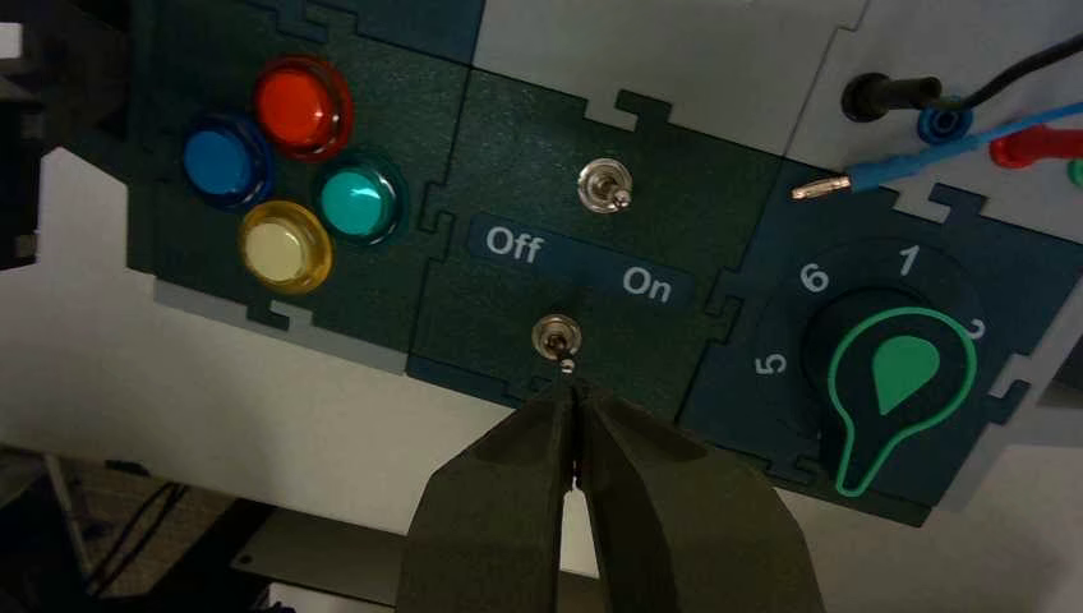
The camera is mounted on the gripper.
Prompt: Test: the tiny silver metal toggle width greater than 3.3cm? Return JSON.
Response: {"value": false}

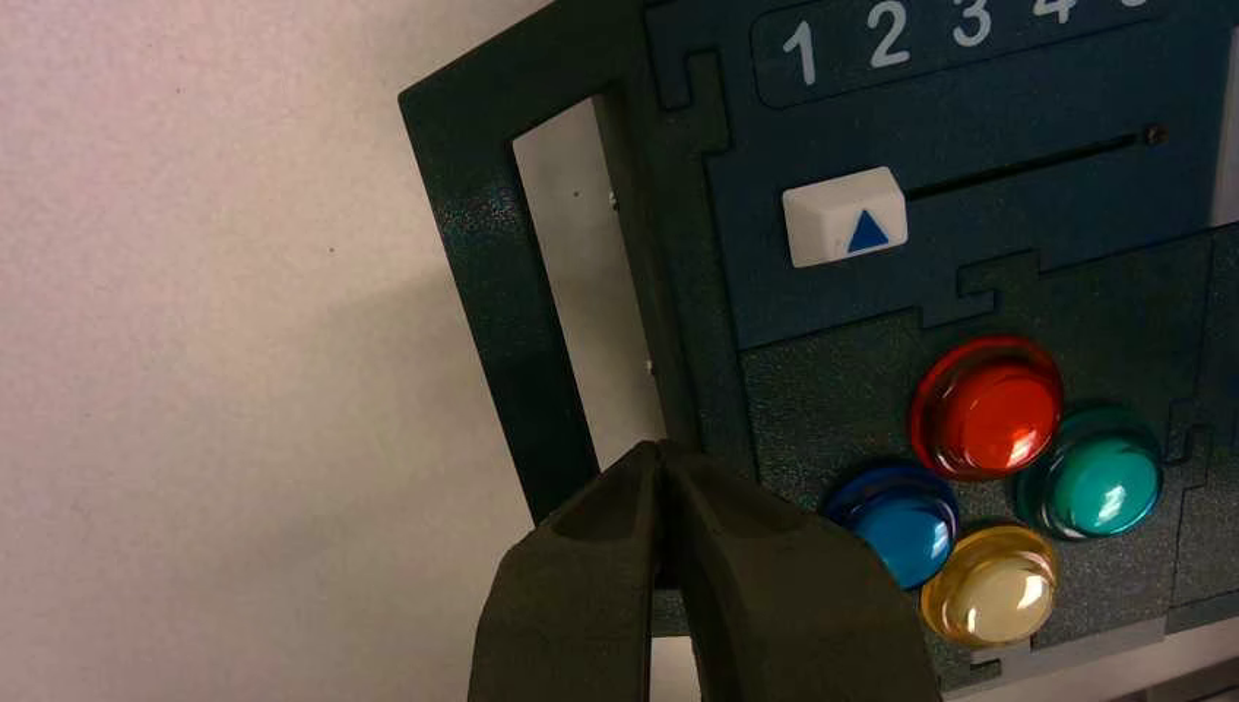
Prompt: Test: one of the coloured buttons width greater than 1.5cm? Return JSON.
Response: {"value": true}

